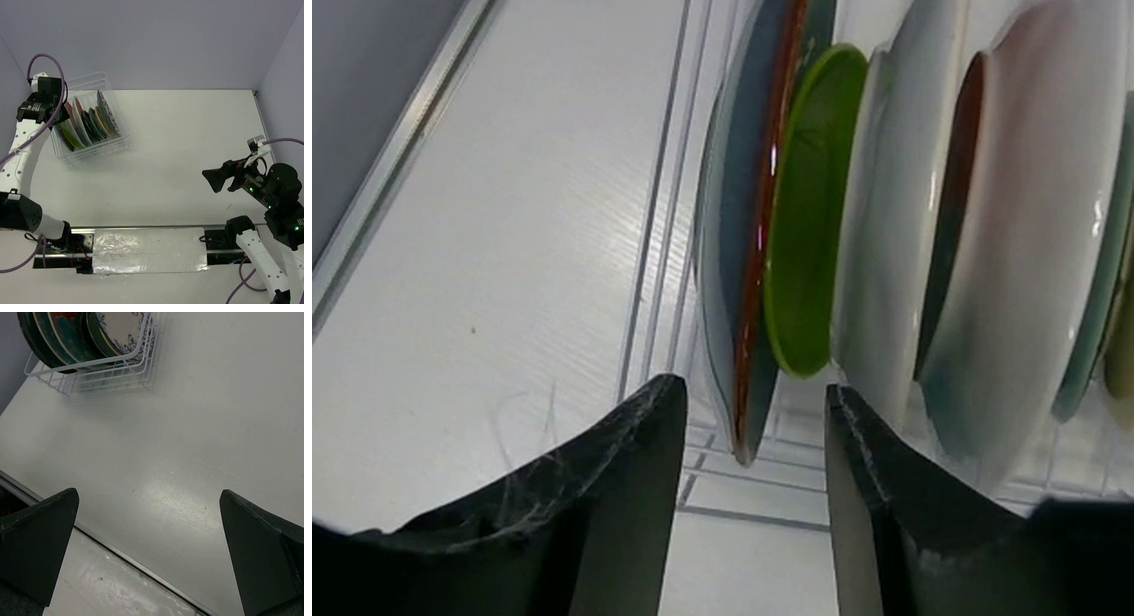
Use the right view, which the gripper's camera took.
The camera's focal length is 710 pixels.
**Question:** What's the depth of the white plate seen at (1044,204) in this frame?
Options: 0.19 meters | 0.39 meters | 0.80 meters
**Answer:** 0.19 meters

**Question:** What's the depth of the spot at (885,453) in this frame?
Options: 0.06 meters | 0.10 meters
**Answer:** 0.10 meters

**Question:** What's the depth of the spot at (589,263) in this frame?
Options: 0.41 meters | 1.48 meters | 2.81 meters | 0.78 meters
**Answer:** 0.41 meters

